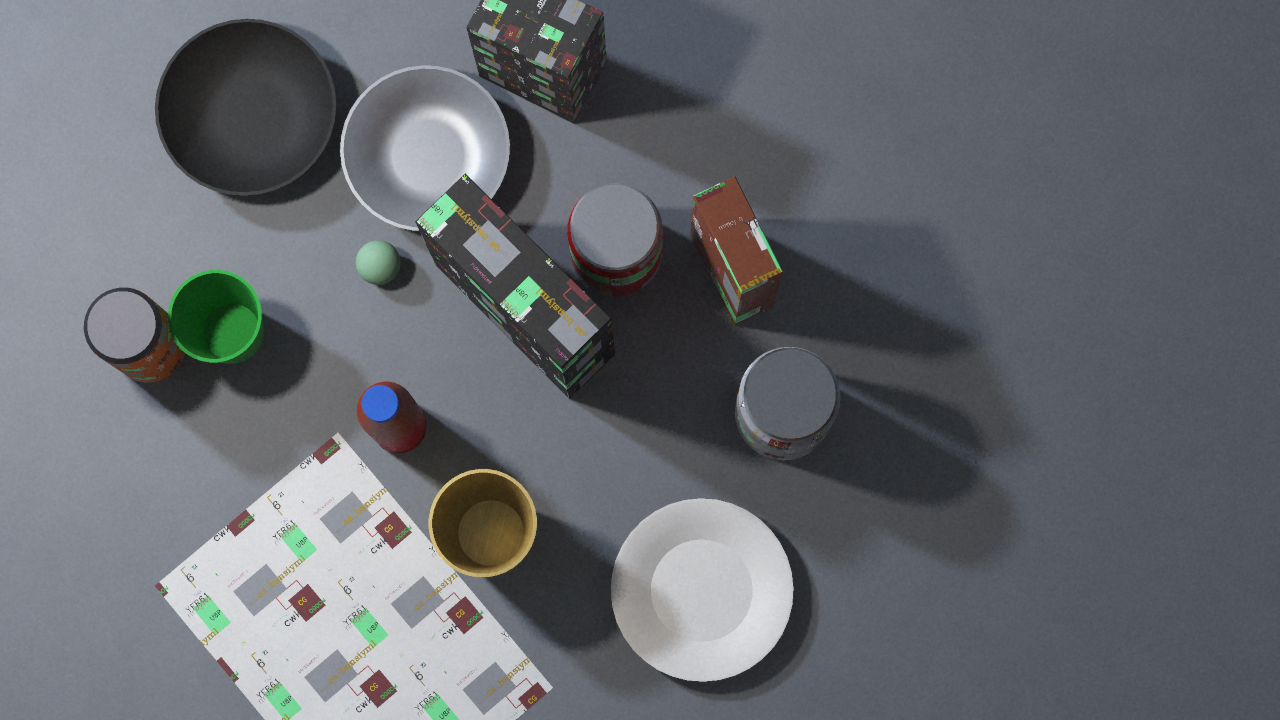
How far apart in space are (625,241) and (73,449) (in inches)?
20.98

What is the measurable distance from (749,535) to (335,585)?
1.208ft

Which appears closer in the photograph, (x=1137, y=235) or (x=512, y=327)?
(x=512, y=327)

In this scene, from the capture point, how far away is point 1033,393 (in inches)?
86.65

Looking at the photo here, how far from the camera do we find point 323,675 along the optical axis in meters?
2.167

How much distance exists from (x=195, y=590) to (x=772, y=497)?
51.7 centimetres

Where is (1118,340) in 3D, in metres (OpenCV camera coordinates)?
(0.428, -0.017, 2.207)

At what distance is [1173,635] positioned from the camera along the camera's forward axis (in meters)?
2.169

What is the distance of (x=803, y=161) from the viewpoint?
2.233 meters

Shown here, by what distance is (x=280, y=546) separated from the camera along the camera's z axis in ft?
7.165

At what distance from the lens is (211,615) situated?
2175 mm

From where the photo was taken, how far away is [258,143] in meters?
2.234

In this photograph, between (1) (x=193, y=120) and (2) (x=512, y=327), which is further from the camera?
(1) (x=193, y=120)

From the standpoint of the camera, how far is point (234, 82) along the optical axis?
2242 millimetres

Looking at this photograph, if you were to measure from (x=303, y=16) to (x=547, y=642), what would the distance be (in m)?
0.612

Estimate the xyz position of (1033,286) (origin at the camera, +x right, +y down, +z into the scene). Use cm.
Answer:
(35.3, -6.6, 221.5)

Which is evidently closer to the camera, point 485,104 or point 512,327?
point 512,327
